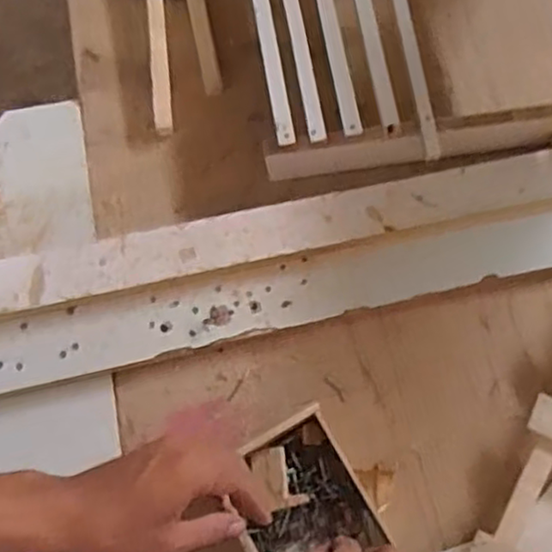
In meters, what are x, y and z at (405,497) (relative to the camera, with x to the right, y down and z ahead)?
(0.115, 0.194, 0.597)

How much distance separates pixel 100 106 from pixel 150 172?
96 millimetres

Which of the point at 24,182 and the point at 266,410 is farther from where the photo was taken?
the point at 24,182

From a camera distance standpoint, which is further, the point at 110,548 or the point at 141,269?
the point at 141,269

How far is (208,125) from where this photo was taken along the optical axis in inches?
28.50

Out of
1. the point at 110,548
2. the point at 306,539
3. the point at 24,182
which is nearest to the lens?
the point at 110,548

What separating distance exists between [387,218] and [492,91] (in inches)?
8.56

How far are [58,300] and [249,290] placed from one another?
166 mm

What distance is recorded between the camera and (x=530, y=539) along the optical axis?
571mm

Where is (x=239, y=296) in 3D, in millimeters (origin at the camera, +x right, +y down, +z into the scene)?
(-32, 18, 652)

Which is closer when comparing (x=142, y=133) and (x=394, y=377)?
(x=394, y=377)

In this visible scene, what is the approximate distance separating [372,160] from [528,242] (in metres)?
0.180

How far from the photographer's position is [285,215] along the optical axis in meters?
0.658

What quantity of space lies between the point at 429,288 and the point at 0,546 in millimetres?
400

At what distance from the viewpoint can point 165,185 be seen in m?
0.710

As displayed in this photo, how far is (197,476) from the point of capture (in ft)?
1.567

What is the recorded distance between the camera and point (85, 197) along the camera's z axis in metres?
0.701

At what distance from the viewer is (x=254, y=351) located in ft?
2.136

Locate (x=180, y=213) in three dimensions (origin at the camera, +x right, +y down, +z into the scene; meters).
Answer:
(-0.093, -0.064, 0.707)

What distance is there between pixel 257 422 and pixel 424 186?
0.901 ft

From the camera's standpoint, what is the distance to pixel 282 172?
698 millimetres

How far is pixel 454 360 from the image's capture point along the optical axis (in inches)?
24.92

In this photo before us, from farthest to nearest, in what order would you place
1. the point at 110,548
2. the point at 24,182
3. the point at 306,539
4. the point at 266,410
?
the point at 24,182 > the point at 266,410 > the point at 306,539 > the point at 110,548
